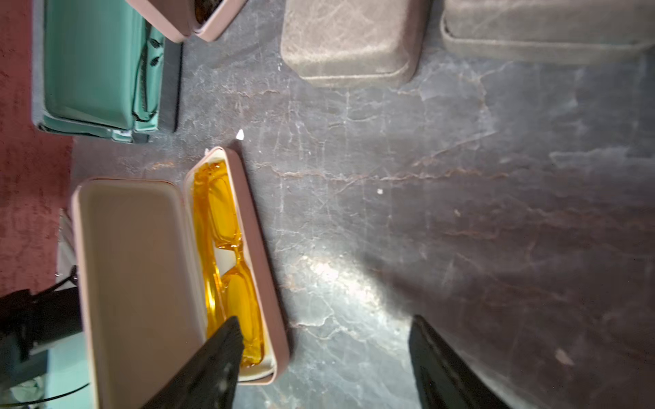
Tell me how far the end effector's fingertips are from the lid located at (x=142, y=299).
(A) 68.5cm
(B) 32.1cm
(C) 7.1cm
(D) 15.1cm
Answer: (D)
What tool-frame translation puts the tip on the pink case located at (x=169, y=14)?
(A) left 12.1cm, down 12.9cm, forward 15.5cm
(B) left 12.1cm, up 12.9cm, forward 15.5cm
(C) right 12.1cm, down 12.9cm, forward 15.5cm
(D) right 12.1cm, up 12.9cm, forward 15.5cm
Answer: (B)
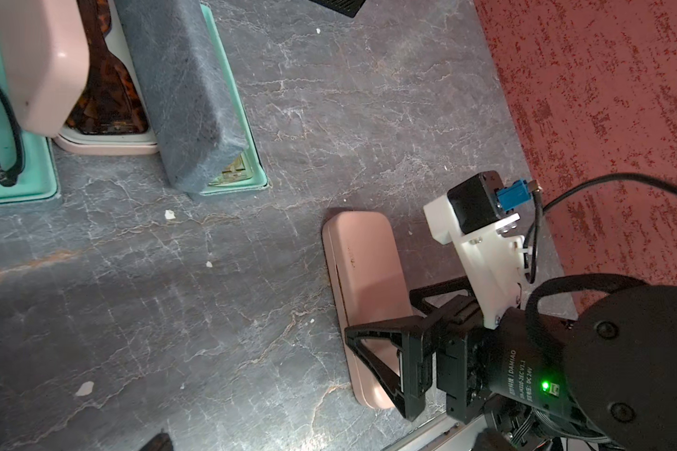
Tell me how far the end effector's fingertips are from the pink case located at (x=359, y=244).
(A) 9.6cm
(B) 20.8cm
Answer: (B)
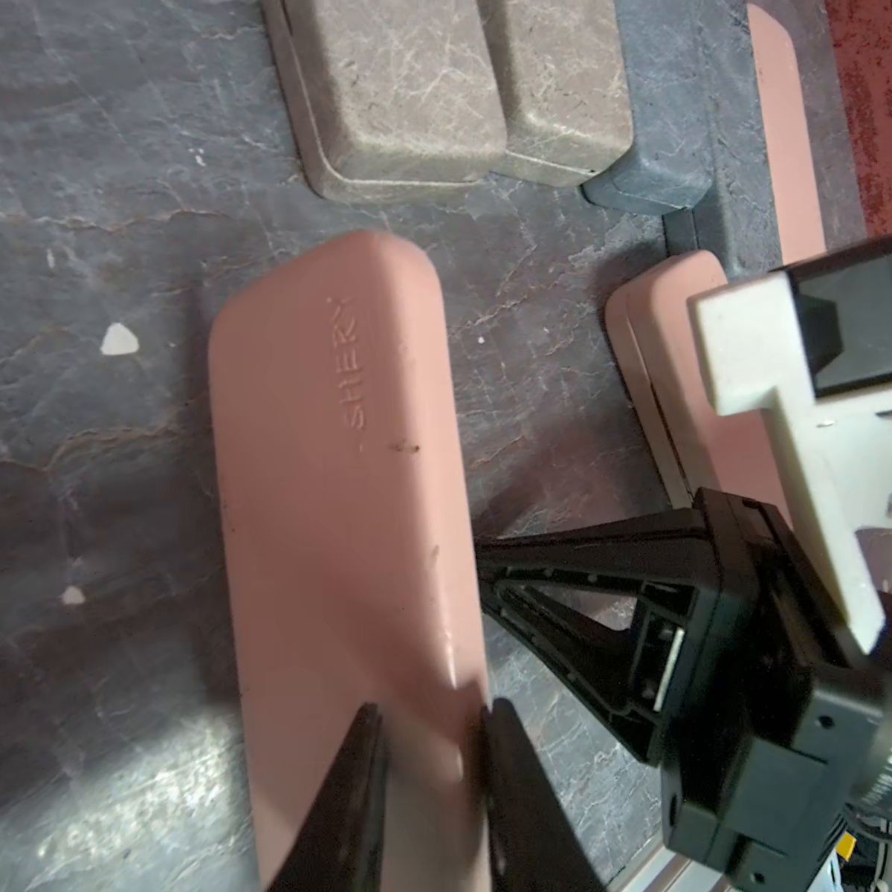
Tell me how far the end effector's fingertips are from the grey case located at (x=383, y=66).
(A) 16.6cm
(B) 10.6cm
Answer: (A)
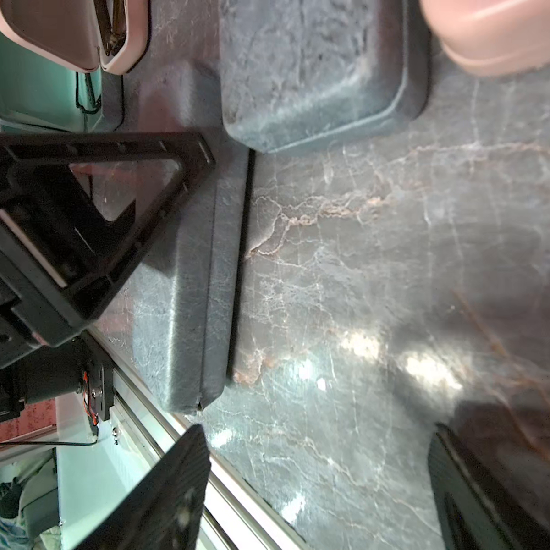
Tell me how far the end effector's fingertips are from the lid located at (x=53, y=27).
(A) 59.7cm
(B) 106.8cm
(C) 33.4cm
Answer: (C)
